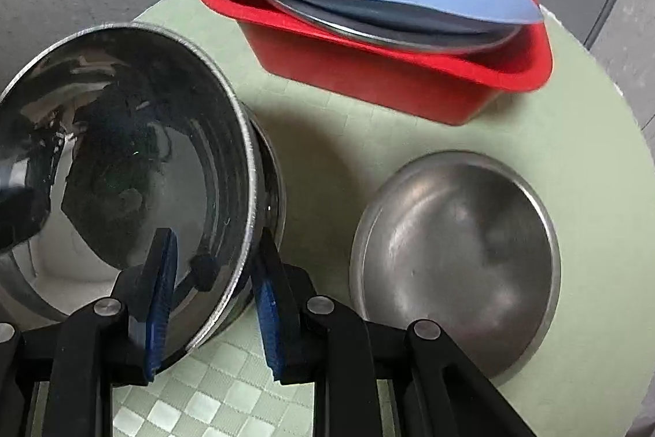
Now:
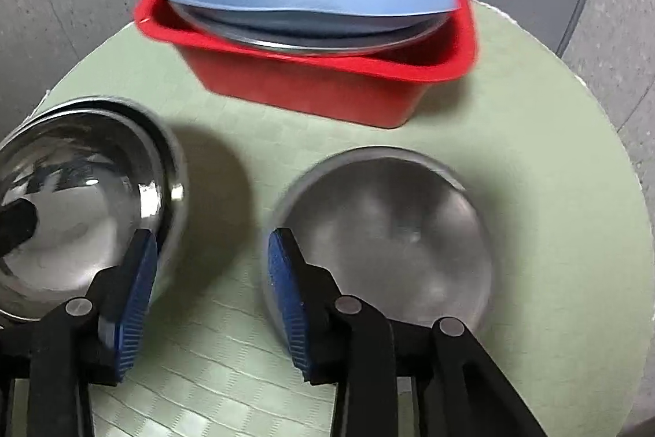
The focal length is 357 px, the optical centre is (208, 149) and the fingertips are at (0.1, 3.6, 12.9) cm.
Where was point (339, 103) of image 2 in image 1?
[408, 98]
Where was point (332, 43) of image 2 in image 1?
[415, 38]
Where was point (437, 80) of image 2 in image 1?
[516, 88]
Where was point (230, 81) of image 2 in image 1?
[293, 64]
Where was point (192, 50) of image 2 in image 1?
[258, 27]
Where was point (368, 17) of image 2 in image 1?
[458, 16]
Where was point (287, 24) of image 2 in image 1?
[372, 12]
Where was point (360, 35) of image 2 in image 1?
[446, 33]
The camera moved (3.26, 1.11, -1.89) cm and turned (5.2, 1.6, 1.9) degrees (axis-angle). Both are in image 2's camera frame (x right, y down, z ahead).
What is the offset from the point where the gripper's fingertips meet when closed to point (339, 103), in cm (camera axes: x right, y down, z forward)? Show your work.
In image 1: (408, 98)
Lens distortion: too large to triangulate
Depth ≈ 22.0 cm
Right of the camera ≈ 8.5 cm
Down from the camera ≈ -3.0 cm
From the fingertips = (right, down, depth) − fingertips = (8.5, -3.0, 22.0) − (0.1, 3.6, 12.9) = (8.4, -6.6, 9.1) cm
Between the fingers? no
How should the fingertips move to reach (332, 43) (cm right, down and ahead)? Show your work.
In image 1: (415, 38)
Lens distortion: too large to triangulate
Depth ≈ 17.2 cm
Right of the camera ≈ 6.4 cm
Down from the camera ≈ -5.5 cm
From the fingertips = (right, down, depth) − fingertips = (6.4, -5.5, 17.2) − (0.1, 3.6, 12.9) = (6.3, -9.1, 4.3) cm
Between the fingers? no
